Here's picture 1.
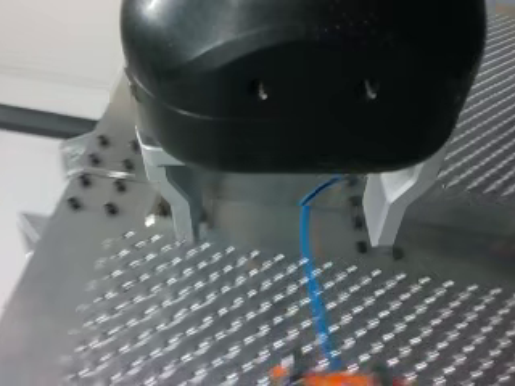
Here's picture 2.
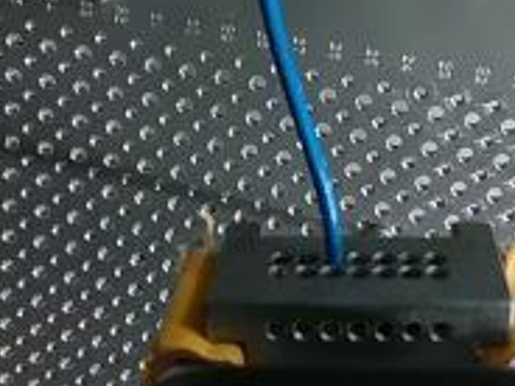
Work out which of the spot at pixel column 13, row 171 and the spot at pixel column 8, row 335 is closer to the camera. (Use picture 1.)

the spot at pixel column 8, row 335

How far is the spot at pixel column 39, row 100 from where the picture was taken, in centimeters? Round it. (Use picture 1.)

162 cm

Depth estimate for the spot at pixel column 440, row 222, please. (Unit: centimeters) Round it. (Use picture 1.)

46 cm

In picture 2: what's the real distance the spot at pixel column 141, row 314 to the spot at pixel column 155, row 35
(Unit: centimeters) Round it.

17 cm

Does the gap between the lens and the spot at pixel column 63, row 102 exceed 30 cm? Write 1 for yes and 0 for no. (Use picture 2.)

1

